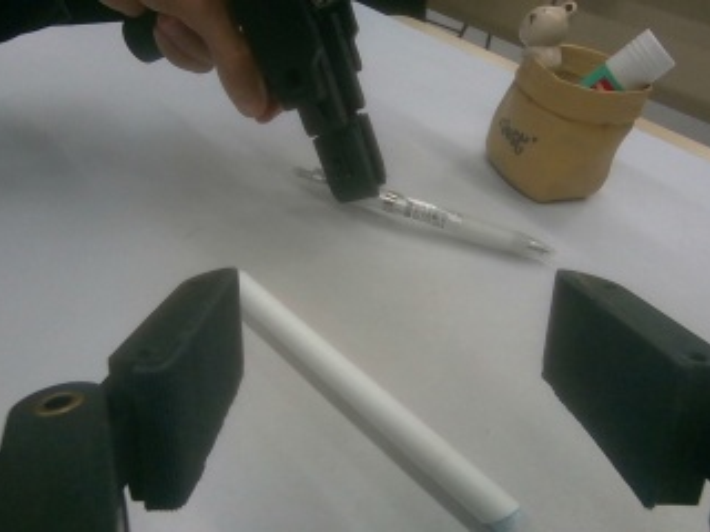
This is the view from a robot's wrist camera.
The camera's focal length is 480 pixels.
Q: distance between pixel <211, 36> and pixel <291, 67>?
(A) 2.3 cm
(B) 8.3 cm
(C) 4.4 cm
C
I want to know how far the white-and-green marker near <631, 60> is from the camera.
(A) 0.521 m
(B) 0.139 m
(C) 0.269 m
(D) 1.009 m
C
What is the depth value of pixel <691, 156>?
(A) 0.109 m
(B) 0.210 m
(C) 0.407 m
C
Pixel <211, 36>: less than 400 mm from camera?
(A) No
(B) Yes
B
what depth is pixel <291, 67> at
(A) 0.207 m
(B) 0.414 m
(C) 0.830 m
A
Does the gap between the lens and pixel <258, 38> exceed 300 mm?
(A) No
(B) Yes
A
